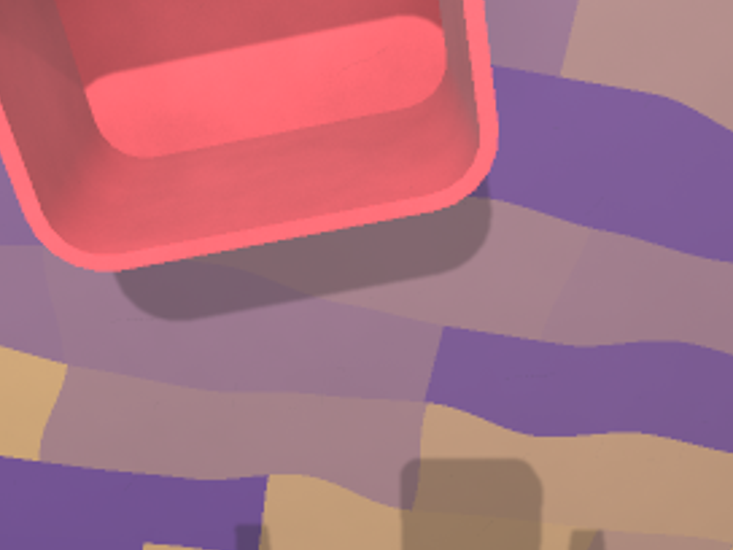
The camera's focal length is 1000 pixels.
<question>How far is point (629, 133) from me, looking through this camera?
a) 377 mm
b) 1479 mm
c) 747 mm
d) 2929 mm</question>
<answer>a</answer>
<question>Estimate how far the bin near (233, 47) lies from point (55, 295) in the physical scene.
a) 198 mm
b) 124 mm
c) 508 mm
d) 317 mm</question>
<answer>b</answer>
<question>Is the bin near (233, 47) more distant from the camera than 200 mm?
a) No
b) Yes</question>
<answer>b</answer>
<question>Estimate the distance from the camera to point (543, 494).
a) 636 mm
b) 324 mm
c) 454 mm</question>
<answer>c</answer>
<question>I'd like the distance from the camera to point (254, 125).
a) 1620 mm
b) 986 mm
c) 601 mm
d) 366 mm</question>
<answer>d</answer>
<question>how far away is point (130, 276) from the camera in this shot
a) 270 mm
b) 394 mm</question>
<answer>b</answer>
<question>Point (55, 295) is how far from the camera?
a) 396 mm
b) 1816 mm
c) 3887 mm
d) 848 mm</question>
<answer>a</answer>
<question>In terms of distance to the camera, which is greater: point (332, 465) or point (249, 138)?
a) point (249, 138)
b) point (332, 465)</question>
<answer>b</answer>
